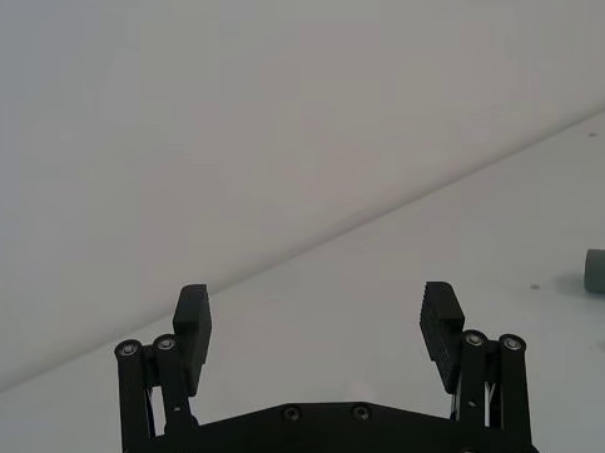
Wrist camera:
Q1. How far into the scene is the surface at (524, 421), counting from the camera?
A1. About 0.123 metres

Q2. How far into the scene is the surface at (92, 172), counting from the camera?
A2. About 0.325 metres

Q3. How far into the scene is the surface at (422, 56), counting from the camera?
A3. About 0.422 metres

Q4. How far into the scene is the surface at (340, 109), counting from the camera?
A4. About 0.403 metres

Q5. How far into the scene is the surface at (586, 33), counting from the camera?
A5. About 0.521 metres

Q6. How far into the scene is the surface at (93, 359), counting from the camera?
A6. About 0.356 metres

